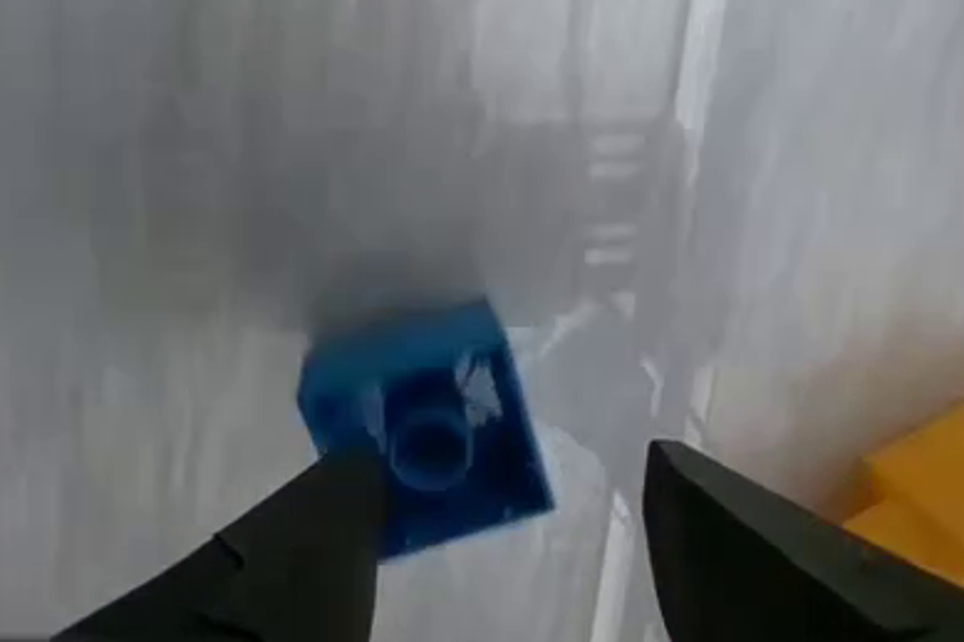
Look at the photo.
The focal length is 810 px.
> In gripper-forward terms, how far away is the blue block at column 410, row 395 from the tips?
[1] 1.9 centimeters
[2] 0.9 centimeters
1
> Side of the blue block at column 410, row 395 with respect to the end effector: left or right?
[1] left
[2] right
1
